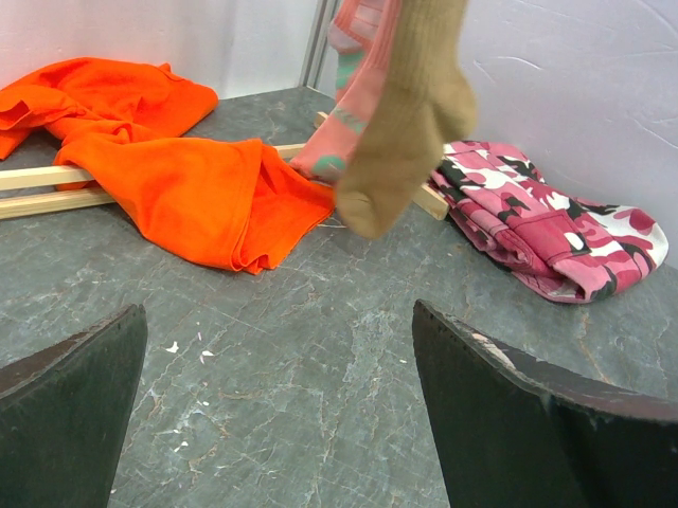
- To get the brown sock at pixel (425,115) to the orange garment at pixel (216,200), which way does it have to go in the frame: down or up?
- down
- How do I get the brown sock at pixel (425,115) to the location of the pink sock at pixel (322,158)? Answer in camera directions: left/right, up/down, forward/back. Report lengths in inches.
- left 2.9 in, down 0.5 in and forward 4.3 in
- In image terms, is the needed movement of the orange garment at pixel (216,200) to the left or to the right to align it with the gripper?
- right
- Can you tell me whether moving the gripper 6.2 in forward would bring its fingertips beyond the orange garment at pixel (216,200)?
- no
